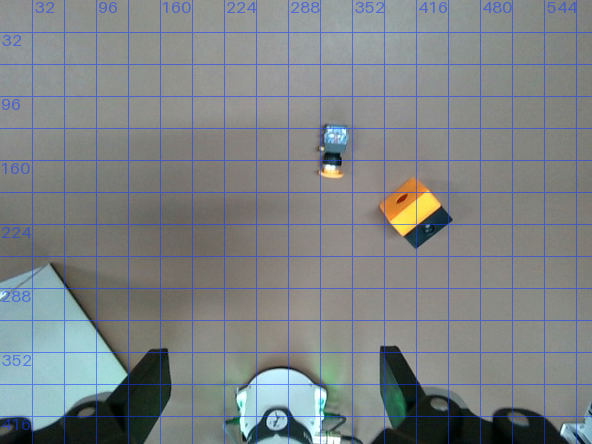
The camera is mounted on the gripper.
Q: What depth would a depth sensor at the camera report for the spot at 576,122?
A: 54.7 centimetres
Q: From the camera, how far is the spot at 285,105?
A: 53.6 centimetres
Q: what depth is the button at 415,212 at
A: 52.2 centimetres
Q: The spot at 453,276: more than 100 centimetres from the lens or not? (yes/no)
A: No
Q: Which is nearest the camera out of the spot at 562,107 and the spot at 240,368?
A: The spot at 562,107
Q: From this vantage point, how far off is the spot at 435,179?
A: 58.1 centimetres
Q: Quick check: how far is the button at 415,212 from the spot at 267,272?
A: 27.8 centimetres
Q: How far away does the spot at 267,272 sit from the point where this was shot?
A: 64.4 centimetres
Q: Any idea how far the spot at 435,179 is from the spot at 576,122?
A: 22.6 centimetres
